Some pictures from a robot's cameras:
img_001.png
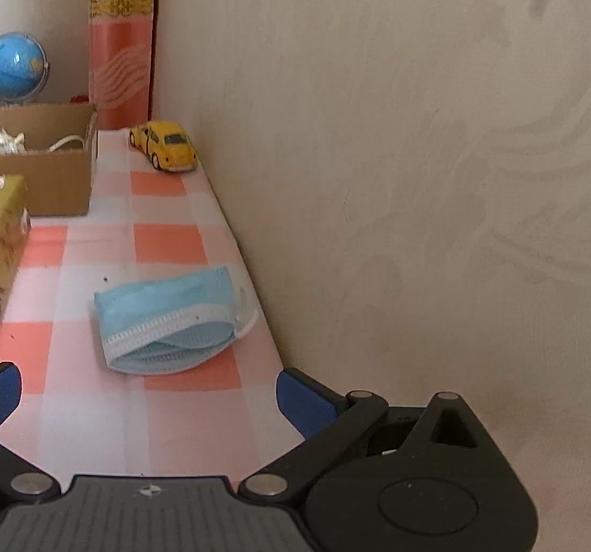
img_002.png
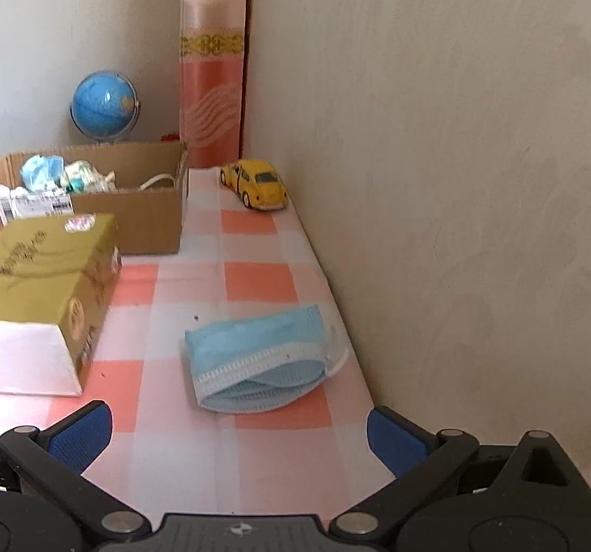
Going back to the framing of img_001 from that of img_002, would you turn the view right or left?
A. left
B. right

B. right

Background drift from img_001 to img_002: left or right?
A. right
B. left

A. right

